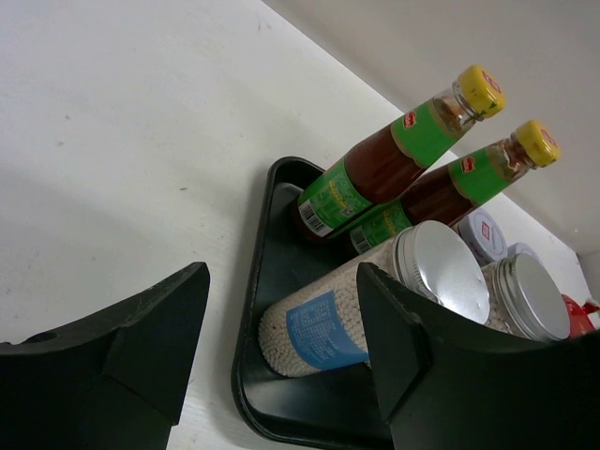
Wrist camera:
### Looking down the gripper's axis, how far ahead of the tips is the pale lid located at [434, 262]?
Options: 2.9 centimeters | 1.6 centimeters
1.6 centimeters

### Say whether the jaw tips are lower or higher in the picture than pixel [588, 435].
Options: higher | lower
higher

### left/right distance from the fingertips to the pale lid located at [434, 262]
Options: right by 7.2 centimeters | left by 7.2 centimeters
right by 7.2 centimeters

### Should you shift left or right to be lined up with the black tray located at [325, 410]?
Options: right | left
right

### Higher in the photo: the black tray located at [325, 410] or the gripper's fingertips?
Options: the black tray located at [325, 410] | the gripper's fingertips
the gripper's fingertips

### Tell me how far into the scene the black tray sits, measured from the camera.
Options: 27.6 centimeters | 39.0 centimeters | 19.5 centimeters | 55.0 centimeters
27.6 centimeters

